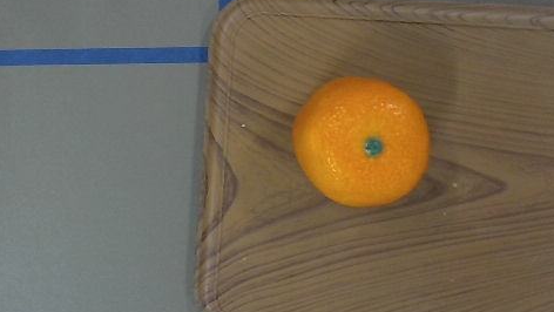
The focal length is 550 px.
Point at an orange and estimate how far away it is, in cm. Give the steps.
Pixel: (362, 140)
Edge pixels: (292, 141), (430, 141)
Apparent size = 430 − 292 = 138 px
True size ≈ 7.1 cm
Depth = focal length × true size ÷ apparent size = 550 × 7.1 ÷ 138 = 28.3 cm
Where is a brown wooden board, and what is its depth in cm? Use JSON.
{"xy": [391, 253], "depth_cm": 33.1}
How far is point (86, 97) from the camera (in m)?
0.341
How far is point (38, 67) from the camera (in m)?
0.341
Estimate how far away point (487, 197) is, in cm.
32.7
